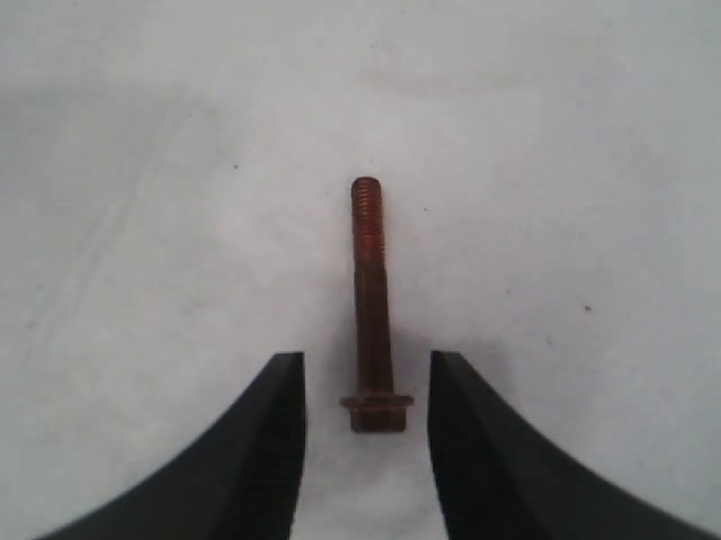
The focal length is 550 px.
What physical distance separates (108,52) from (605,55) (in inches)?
6.12

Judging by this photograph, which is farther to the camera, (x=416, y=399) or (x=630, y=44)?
(x=630, y=44)

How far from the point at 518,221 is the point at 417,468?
0.077 m

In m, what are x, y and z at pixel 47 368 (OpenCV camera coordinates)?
(-0.082, 0.032, 0.147)

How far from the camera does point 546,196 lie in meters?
0.171

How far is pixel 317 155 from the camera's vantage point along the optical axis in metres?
0.166

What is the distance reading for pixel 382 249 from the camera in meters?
0.156

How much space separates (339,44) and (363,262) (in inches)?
2.83

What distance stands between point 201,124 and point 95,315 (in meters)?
0.062

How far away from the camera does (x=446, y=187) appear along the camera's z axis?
16.9 centimetres

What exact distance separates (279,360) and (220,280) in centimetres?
5.3

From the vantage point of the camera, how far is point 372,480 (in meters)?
0.149

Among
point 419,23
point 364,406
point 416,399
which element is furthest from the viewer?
point 419,23

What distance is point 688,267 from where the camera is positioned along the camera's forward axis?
17.1 centimetres

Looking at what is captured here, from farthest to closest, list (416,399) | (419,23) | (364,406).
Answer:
(419,23)
(416,399)
(364,406)

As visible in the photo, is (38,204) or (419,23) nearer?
(38,204)

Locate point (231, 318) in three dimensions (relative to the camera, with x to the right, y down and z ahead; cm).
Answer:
(-3.6, 2.0, 15.4)

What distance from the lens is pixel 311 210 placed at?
163mm

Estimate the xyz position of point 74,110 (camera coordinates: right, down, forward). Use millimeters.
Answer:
(-83, -39, 162)

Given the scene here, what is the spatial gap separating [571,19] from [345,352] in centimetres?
13.1

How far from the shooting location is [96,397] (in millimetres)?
147

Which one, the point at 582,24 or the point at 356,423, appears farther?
the point at 582,24

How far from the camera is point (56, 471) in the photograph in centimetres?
14.2
